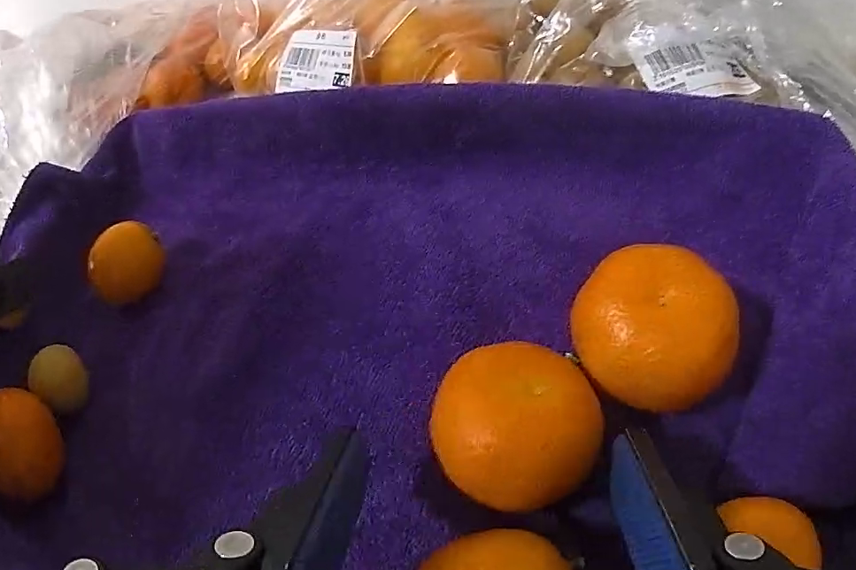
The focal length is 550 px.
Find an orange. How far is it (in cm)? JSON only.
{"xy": [514, 419], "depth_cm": 11.1}
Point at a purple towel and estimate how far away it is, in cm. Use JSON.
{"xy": [357, 239], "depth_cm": 19.1}
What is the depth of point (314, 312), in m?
0.17
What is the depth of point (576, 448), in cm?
11.2
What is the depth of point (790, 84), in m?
0.17
